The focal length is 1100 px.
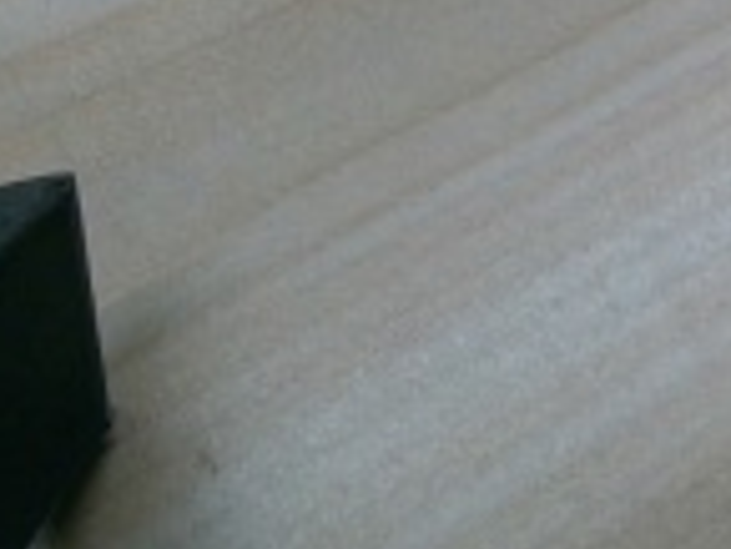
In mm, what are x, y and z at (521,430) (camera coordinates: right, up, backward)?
(14, -14, -99)

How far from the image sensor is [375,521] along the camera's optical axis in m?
0.10

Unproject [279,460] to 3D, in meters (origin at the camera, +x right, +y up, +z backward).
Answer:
(-0.007, -0.016, -0.101)

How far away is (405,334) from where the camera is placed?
0.340ft

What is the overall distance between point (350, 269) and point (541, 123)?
24mm

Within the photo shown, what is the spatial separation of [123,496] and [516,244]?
0.04 metres

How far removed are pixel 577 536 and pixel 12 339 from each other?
49 mm

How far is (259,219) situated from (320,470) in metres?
0.03

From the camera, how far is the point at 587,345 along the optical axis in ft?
0.33

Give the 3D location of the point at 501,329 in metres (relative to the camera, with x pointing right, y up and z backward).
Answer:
(0.013, -0.005, -0.103)

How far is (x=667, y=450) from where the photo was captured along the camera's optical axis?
0.10m

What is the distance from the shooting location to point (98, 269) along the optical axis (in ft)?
0.36

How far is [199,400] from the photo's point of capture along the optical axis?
0.10 meters

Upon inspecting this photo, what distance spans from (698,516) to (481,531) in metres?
0.02

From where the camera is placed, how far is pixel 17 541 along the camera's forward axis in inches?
3.19

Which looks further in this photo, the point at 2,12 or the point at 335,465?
the point at 2,12

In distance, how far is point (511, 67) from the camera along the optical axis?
4.41 inches

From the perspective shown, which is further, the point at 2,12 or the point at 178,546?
the point at 2,12

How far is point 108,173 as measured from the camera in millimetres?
113
